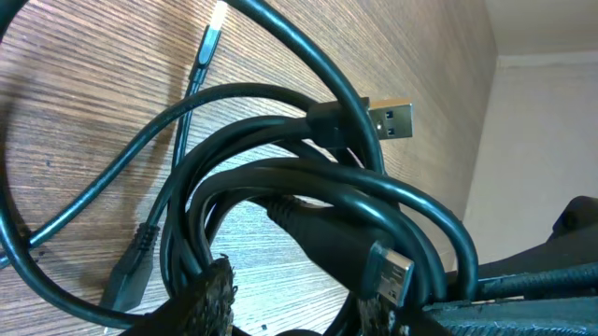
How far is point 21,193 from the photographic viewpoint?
11.8cm

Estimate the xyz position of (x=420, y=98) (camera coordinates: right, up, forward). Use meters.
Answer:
(0.163, 0.095, 0.408)

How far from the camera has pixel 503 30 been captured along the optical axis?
2.099 ft

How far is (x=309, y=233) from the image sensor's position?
0.086 metres

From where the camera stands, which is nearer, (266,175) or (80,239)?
(266,175)

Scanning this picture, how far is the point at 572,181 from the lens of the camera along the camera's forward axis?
63.4 cm

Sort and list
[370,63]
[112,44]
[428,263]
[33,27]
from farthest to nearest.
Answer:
[370,63]
[112,44]
[33,27]
[428,263]

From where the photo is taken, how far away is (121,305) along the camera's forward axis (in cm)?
14.4

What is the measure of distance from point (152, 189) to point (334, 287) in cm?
22.7

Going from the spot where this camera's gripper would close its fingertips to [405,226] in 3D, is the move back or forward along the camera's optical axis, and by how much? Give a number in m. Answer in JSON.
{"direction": "back", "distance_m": 0.019}

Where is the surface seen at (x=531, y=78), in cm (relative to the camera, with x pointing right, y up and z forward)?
(54.2, 21.1, 70.1)

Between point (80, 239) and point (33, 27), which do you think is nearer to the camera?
point (33, 27)

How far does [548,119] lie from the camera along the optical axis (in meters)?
0.672

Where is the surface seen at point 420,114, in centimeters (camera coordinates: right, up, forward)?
(16.9, 7.6, 42.0)

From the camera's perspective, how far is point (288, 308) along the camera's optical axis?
0.868ft

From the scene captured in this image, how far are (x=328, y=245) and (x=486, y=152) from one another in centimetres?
79.5

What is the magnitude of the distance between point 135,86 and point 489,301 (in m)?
0.163

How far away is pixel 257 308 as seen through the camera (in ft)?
0.767

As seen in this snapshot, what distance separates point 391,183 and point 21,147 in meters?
0.137

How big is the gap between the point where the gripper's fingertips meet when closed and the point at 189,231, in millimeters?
47

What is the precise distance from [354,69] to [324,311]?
0.799ft

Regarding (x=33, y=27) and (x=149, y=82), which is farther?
(x=149, y=82)

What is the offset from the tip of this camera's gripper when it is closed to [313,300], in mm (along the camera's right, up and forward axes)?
(14, -93, 197)

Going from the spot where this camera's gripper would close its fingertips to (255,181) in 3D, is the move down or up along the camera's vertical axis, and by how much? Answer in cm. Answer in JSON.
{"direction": "up", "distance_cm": 3.0}

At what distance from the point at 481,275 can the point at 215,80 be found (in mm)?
157

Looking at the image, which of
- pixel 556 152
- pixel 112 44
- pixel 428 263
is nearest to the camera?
pixel 428 263

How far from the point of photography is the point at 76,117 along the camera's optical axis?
0.128 meters
